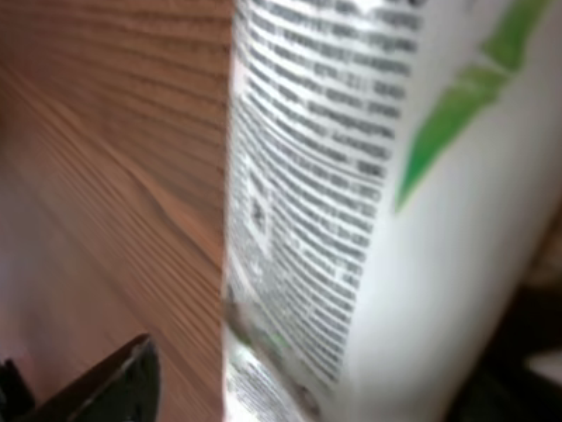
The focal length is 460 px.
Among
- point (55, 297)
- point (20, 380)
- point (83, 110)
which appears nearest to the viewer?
point (83, 110)

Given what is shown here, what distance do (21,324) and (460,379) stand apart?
0.42 meters

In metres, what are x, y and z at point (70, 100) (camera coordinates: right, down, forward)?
(-0.095, -0.050, 0.209)

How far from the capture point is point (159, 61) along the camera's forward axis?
14.9 cm

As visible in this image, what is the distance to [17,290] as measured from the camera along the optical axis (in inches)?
15.43

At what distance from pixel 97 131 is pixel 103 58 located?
0.109 feet

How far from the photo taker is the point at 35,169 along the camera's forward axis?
272 millimetres

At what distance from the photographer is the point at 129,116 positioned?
0.17m

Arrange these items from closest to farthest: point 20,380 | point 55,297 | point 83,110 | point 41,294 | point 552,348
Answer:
1. point 552,348
2. point 83,110
3. point 55,297
4. point 41,294
5. point 20,380

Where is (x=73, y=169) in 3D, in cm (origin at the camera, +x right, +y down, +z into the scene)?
(-10.2, -2.1, 22.8)

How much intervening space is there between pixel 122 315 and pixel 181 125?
12.3cm

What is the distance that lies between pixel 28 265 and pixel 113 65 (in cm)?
22.6

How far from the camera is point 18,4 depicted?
0.23m

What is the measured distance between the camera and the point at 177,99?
147 millimetres

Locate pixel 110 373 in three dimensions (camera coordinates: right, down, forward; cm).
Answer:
(-2.8, 2.7, 7.7)

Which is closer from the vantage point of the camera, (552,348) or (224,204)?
(552,348)

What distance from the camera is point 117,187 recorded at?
0.645 feet

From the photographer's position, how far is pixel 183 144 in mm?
151

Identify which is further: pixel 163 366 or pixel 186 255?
pixel 163 366

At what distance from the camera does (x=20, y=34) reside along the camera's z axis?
0.768ft

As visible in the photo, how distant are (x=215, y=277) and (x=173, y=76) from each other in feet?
0.22

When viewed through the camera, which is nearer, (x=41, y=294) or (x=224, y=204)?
(x=224, y=204)
